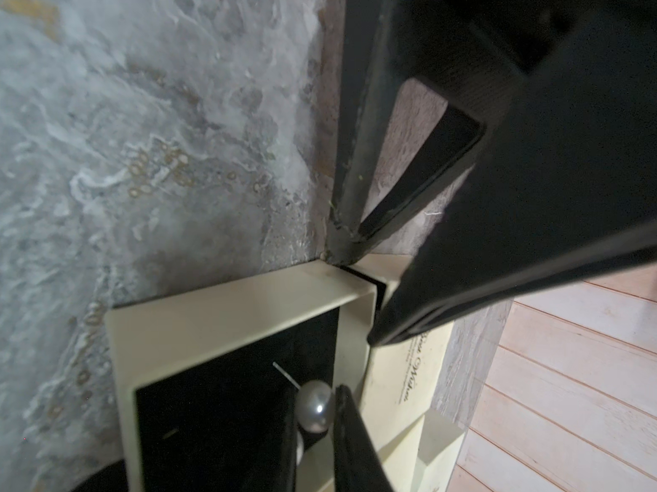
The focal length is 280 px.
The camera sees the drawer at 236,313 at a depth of 7.8 centimeters.
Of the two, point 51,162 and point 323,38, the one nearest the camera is point 51,162.
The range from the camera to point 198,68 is 7.4 centimeters.
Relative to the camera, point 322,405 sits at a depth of 9.5 centimeters.
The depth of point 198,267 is 8.7 centimeters.
